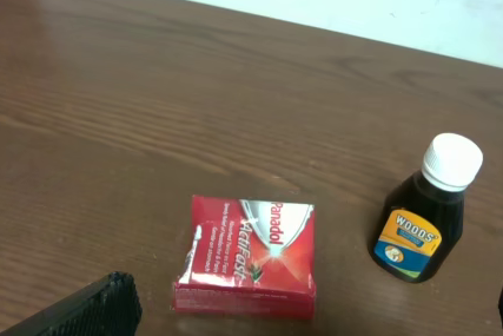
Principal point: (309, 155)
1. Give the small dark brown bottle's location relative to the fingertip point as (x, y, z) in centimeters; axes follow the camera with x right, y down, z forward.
(7.1, 1.7, 15.0)
